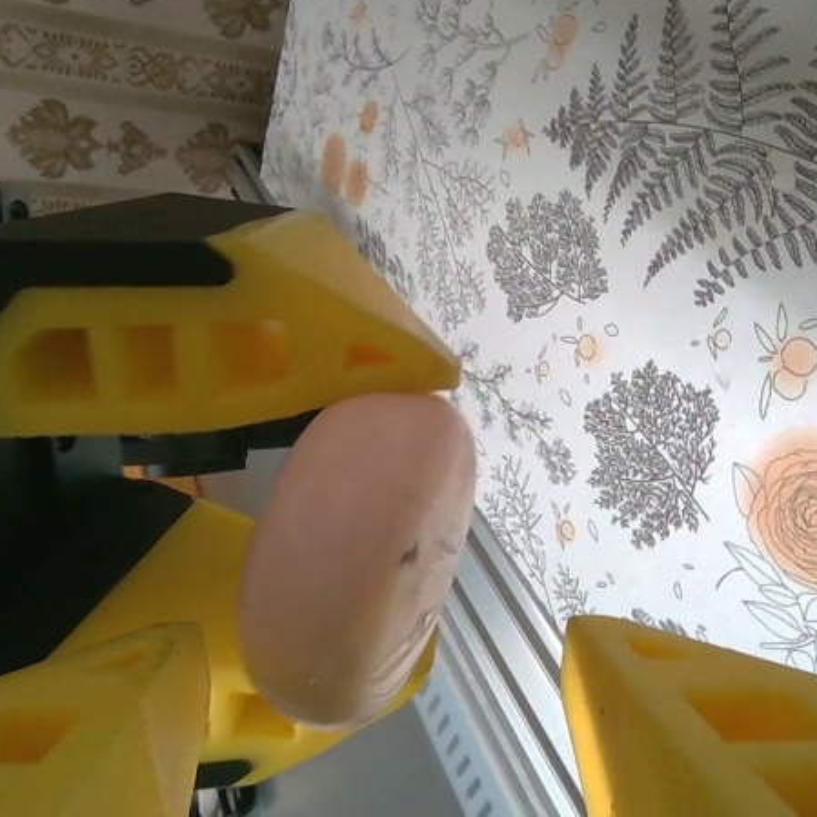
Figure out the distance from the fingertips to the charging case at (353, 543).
2.1 cm.

